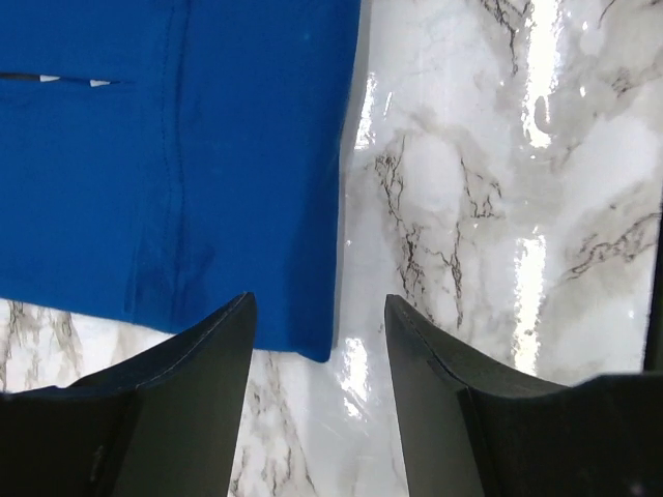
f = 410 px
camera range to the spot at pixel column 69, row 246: 8.8 inches
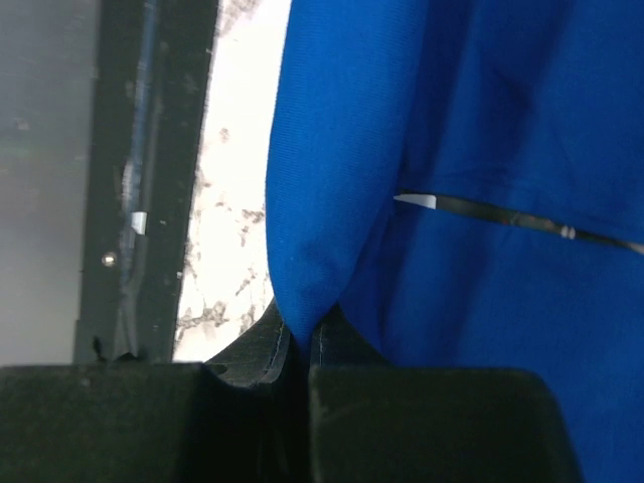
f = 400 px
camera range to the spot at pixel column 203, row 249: 9.5 inches
